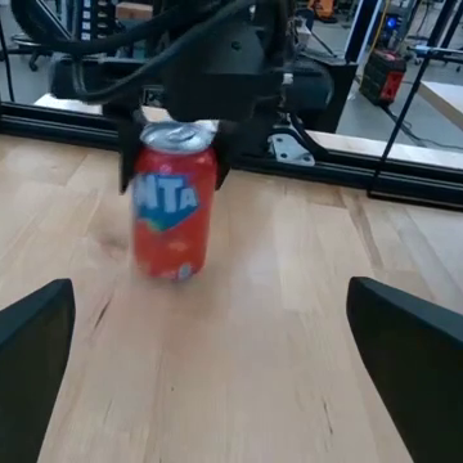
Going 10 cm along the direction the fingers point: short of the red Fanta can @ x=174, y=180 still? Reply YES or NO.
YES
